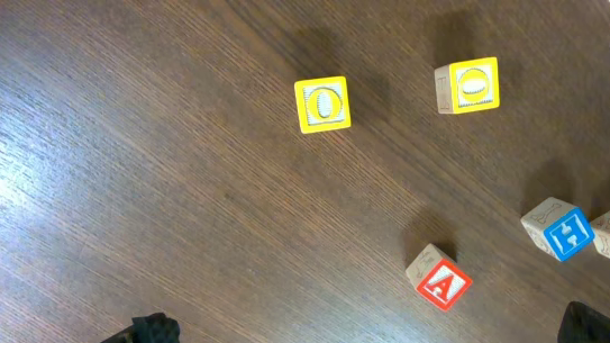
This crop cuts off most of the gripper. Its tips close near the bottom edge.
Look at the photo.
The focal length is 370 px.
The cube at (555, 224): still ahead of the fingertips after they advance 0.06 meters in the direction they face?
Yes
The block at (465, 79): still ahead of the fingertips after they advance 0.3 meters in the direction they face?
No
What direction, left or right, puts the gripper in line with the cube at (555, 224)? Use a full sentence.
In the photo, the cube at (555, 224) is found to the right of the gripper.
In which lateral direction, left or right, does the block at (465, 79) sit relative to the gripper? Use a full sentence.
With the gripper as reference, the block at (465, 79) sits to the right.
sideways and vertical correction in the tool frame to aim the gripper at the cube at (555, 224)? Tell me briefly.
It's 0.137 meters right and 0.051 meters down.
